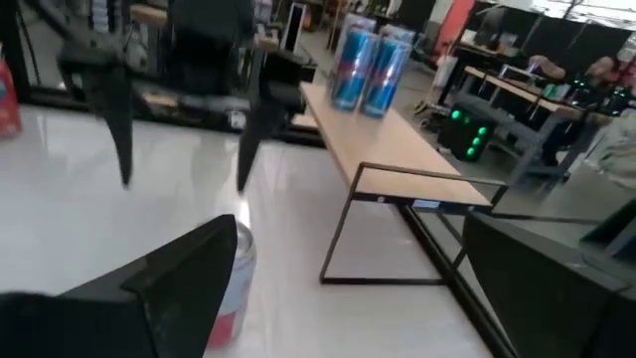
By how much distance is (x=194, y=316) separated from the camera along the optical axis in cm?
8.1

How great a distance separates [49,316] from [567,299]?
92mm

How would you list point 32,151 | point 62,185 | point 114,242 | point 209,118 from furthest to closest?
point 209,118
point 32,151
point 62,185
point 114,242

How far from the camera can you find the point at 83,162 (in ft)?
1.659

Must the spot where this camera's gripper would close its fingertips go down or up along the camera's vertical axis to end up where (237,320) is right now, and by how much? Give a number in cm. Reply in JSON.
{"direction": "down", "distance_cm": 11.9}

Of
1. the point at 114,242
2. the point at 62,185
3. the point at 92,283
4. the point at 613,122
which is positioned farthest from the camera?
the point at 613,122

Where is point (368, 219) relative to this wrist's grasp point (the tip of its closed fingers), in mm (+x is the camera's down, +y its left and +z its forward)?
(54, -80, 468)

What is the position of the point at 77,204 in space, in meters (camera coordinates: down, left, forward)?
(0.035, 0.322, 0.430)

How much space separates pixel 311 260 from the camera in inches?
17.97

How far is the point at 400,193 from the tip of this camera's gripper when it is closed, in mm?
279

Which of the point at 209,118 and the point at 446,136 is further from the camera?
the point at 446,136

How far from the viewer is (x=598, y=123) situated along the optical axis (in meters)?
3.221

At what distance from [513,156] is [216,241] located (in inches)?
168.88

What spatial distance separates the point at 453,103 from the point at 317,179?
3.483 m

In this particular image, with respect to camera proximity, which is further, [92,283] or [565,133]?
[565,133]

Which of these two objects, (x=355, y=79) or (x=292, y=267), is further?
(x=355, y=79)

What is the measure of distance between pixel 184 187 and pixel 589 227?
3813 mm

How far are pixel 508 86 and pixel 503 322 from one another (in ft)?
12.290

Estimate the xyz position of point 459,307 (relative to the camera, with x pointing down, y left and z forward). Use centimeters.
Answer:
(18.0, -19.9, 44.9)

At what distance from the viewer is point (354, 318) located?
0.389m

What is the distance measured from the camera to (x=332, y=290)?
41.8 centimetres

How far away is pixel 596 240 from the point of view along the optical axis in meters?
2.915

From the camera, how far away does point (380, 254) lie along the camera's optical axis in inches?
19.88

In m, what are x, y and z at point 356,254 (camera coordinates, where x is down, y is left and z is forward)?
(0.115, -0.059, 0.490)

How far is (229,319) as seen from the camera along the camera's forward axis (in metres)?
0.297

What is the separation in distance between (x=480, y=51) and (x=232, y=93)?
4.238m

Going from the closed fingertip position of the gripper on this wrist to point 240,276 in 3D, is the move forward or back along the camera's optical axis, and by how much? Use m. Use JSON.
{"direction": "forward", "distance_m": 0.163}
